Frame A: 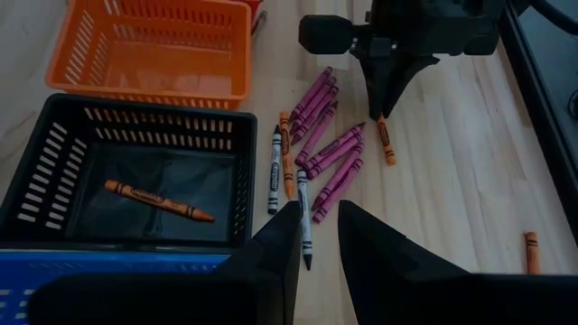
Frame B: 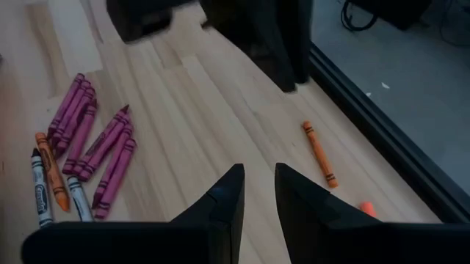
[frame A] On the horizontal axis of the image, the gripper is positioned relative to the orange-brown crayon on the right.
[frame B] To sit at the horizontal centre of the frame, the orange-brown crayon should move left.
